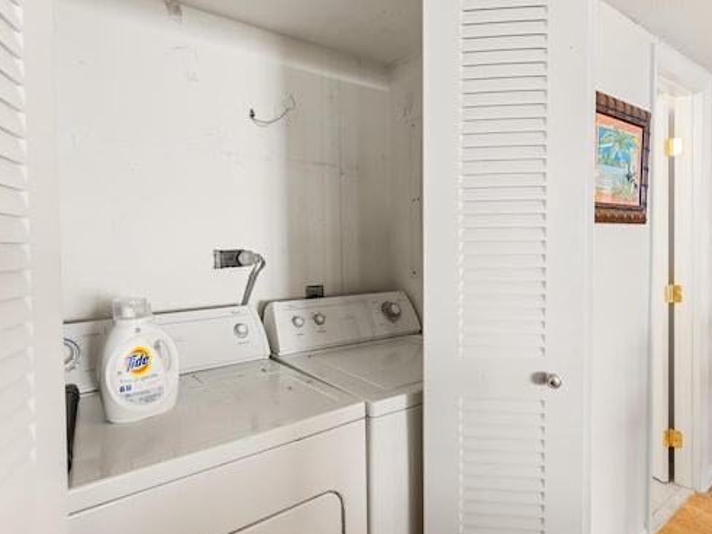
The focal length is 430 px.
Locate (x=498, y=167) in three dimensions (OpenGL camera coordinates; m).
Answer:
(0.39, 0.28, -1.21)

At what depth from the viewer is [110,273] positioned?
1.51 meters

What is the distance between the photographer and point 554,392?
1.24 metres

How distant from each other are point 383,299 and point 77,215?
1.36m

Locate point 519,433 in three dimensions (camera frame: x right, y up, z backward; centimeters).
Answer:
(46, -47, -127)

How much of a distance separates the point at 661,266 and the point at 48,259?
2.94 meters

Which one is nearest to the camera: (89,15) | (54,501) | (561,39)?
(54,501)

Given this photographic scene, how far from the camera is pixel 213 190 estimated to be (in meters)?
1.76

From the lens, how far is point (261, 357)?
1.69 metres

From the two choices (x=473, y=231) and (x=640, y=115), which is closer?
(x=473, y=231)

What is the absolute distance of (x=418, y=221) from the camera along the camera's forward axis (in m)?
2.17

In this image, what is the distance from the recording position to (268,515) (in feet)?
3.55

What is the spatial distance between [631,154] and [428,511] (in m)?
1.59

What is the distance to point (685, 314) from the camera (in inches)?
99.4

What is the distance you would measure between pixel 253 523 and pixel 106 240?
1.08 metres

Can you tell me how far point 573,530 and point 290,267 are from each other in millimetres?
1384

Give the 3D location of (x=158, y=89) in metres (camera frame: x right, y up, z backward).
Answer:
(-0.77, 0.69, -1.60)

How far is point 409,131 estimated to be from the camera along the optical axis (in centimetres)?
222

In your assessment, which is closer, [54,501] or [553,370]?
[54,501]

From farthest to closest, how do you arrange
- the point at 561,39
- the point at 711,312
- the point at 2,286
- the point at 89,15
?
the point at 711,312 → the point at 89,15 → the point at 561,39 → the point at 2,286

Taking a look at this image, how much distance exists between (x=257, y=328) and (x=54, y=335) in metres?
1.12

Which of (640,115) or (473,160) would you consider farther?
(640,115)

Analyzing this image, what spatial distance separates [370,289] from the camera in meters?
2.26
